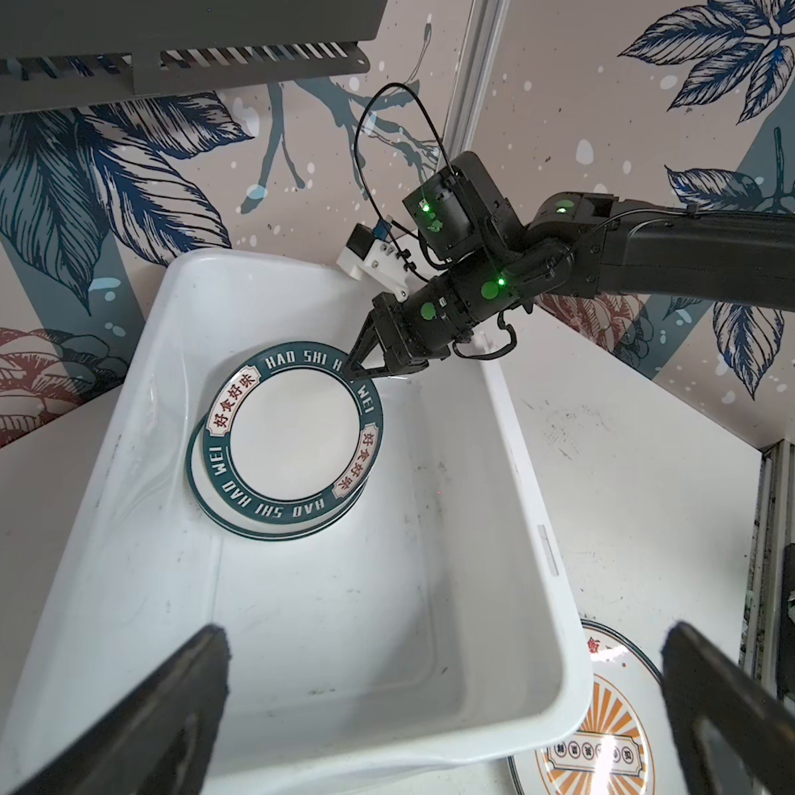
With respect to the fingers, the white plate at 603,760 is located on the right.
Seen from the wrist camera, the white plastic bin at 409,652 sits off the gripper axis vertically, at 29 centimetres down.
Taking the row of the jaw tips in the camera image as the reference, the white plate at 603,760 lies below it.
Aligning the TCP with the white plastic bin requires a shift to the left.
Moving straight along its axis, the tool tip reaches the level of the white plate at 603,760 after 15 centimetres.
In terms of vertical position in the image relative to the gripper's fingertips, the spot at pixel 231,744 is further down.
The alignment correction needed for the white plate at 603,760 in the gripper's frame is 14 centimetres right and 36 centimetres down.
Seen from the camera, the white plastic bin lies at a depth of 40 centimetres.
